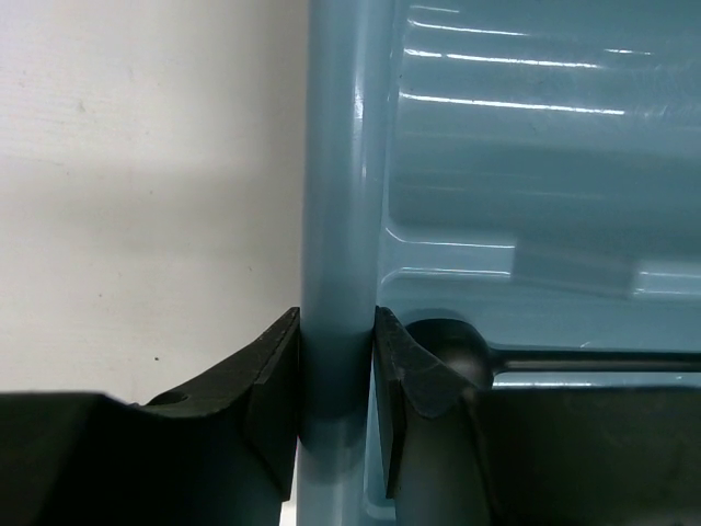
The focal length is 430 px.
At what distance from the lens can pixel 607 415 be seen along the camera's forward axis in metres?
0.03

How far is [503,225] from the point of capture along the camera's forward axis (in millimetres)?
199

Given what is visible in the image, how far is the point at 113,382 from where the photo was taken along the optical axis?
0.699 feet

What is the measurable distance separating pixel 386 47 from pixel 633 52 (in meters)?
0.13

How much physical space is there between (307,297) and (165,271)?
110mm

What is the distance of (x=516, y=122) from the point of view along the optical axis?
0.19m

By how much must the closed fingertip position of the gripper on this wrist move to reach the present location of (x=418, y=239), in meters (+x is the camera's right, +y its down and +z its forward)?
(0.036, -0.030, 0.049)

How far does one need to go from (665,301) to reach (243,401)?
8.62 inches

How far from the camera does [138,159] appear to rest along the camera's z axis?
0.19m

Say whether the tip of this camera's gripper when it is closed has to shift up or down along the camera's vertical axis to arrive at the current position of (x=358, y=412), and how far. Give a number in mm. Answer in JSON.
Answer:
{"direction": "down", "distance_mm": 27}

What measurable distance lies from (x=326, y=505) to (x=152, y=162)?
0.16 m

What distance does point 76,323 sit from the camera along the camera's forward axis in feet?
0.67

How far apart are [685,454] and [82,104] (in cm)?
22.2

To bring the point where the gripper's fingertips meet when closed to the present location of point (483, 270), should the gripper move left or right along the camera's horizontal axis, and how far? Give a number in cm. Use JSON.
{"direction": "right", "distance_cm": 6.7}

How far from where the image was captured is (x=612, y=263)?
0.20 m

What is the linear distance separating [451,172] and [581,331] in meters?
0.10

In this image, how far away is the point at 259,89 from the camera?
7.30 inches

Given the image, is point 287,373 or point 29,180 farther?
point 29,180

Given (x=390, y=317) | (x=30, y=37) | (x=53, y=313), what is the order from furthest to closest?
(x=53, y=313) → (x=30, y=37) → (x=390, y=317)

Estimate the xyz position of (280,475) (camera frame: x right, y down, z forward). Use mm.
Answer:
(-16, 45, 94)

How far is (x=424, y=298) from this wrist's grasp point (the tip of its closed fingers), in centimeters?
6.7

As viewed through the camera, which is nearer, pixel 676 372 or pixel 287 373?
pixel 287 373

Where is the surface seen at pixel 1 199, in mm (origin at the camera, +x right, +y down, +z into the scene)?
(-156, -31, 188)

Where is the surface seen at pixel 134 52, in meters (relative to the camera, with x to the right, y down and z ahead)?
(-0.092, -0.091, 0.178)

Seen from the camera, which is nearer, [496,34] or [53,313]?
[496,34]

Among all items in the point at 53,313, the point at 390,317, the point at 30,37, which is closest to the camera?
the point at 390,317

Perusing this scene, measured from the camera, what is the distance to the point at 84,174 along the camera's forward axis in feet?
0.62
